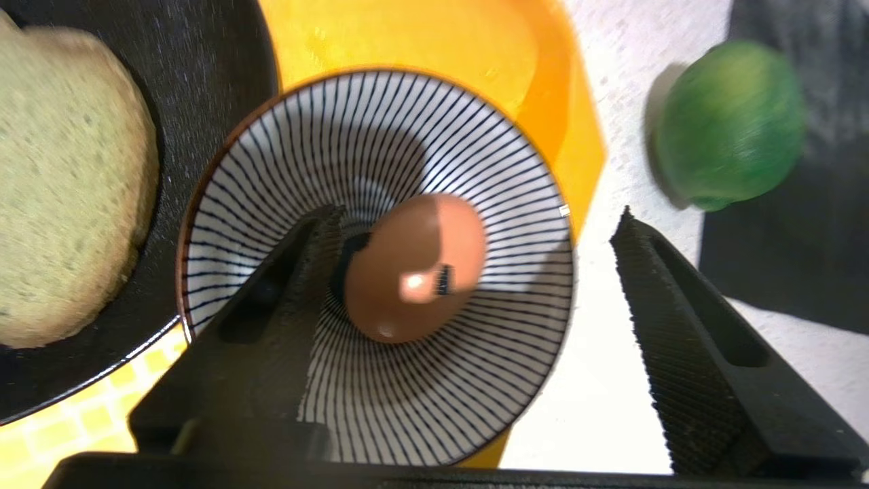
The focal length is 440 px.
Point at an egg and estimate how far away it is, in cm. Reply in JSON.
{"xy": [414, 267], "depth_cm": 13.6}
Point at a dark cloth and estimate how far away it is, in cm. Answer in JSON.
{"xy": [781, 259], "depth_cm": 28.2}
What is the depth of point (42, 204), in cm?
11.6
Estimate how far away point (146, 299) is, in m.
0.13
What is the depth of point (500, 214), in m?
0.15
